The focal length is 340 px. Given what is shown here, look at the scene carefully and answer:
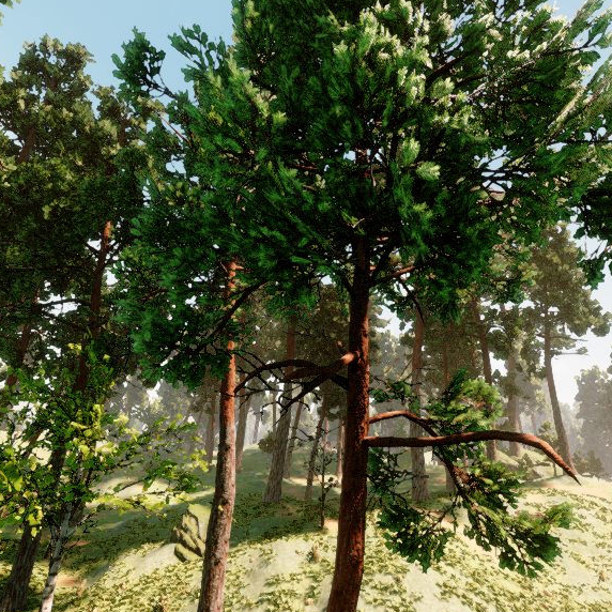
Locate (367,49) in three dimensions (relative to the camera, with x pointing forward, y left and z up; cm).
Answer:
(317, -55, 230)

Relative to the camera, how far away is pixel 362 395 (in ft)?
20.6

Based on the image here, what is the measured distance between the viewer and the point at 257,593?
15.9 meters

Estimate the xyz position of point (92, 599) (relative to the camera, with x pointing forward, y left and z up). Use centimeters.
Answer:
(1664, 1089, -1497)

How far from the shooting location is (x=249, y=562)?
18.4m

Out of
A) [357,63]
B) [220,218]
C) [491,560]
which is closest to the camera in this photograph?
[357,63]

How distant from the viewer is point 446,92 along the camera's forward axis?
319cm

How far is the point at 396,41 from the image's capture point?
360 centimetres

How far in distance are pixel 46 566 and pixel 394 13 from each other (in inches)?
1358

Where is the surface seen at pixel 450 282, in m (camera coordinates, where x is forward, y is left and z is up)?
(4.37, -1.81, 0.28)

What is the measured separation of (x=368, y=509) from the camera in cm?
2496

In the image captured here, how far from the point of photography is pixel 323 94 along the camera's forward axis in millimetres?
4662

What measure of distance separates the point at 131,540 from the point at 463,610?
2364 centimetres

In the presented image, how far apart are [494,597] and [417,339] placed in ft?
67.1

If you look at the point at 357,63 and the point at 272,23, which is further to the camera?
the point at 272,23

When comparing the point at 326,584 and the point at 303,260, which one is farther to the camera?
the point at 326,584

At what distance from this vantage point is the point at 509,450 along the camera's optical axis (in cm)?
6166

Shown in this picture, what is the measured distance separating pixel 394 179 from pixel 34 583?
3059 cm

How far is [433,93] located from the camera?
325 cm

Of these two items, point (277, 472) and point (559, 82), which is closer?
point (559, 82)

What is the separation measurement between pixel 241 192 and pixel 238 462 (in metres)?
53.2

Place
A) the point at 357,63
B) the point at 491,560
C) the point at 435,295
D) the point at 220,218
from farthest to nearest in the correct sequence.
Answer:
1. the point at 491,560
2. the point at 220,218
3. the point at 435,295
4. the point at 357,63

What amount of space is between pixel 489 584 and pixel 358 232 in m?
21.8
